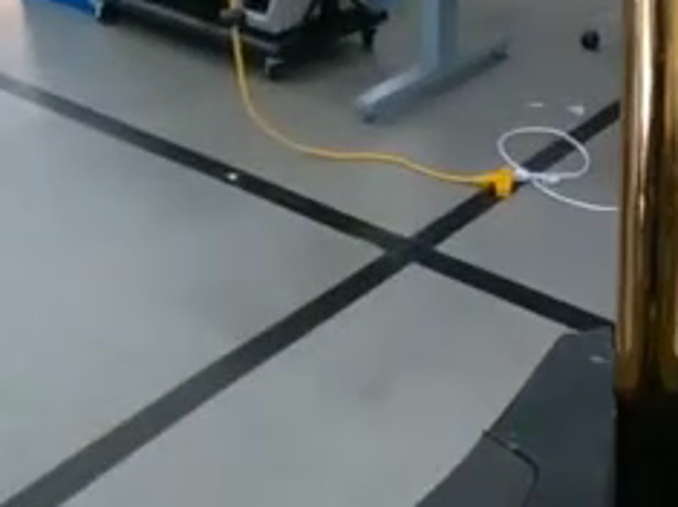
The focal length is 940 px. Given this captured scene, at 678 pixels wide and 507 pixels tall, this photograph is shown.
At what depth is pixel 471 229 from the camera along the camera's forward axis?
7.100 ft

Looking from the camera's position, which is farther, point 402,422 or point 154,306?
point 154,306

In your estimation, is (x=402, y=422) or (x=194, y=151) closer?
(x=402, y=422)

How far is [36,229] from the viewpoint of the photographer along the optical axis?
2.250 metres

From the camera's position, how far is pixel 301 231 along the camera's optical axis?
2.188m

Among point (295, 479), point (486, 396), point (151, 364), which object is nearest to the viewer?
point (295, 479)

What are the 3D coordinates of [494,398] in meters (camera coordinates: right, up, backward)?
(0.281, -0.262, -1.675)

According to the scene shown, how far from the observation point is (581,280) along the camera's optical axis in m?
1.973

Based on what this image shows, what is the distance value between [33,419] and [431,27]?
5.350 ft

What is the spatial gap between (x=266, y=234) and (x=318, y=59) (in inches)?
41.94

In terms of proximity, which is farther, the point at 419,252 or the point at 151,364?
the point at 419,252

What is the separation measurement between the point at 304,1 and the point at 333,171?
74.9cm

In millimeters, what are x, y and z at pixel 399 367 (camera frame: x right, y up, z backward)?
(118, -212, -1773)

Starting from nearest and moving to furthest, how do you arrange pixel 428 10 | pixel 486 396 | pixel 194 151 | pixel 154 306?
pixel 486 396 → pixel 154 306 → pixel 194 151 → pixel 428 10

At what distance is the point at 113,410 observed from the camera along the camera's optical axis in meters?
1.725

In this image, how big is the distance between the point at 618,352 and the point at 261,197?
2.252m

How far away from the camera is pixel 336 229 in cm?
219.4

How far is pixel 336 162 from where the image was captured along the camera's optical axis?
246.8 centimetres

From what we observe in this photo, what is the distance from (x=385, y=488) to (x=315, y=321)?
465mm

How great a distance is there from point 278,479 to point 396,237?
2.419 feet

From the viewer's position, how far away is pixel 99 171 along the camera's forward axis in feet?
8.091

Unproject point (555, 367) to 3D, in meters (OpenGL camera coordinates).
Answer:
(0.021, -0.011, -0.090)

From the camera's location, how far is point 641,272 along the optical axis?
0.081 m
